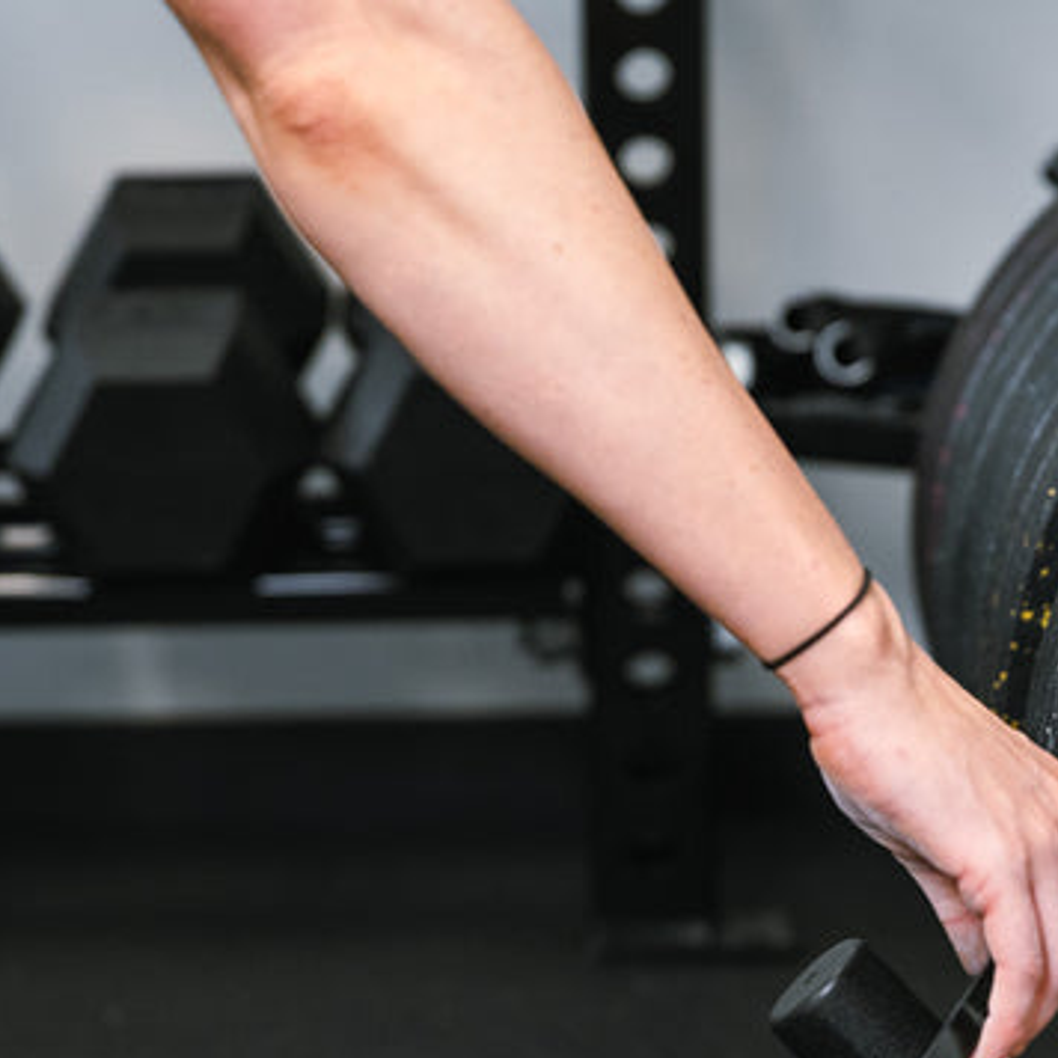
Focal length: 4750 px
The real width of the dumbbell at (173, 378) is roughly 0.5 ft.
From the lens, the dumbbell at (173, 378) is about 8.6 ft away.
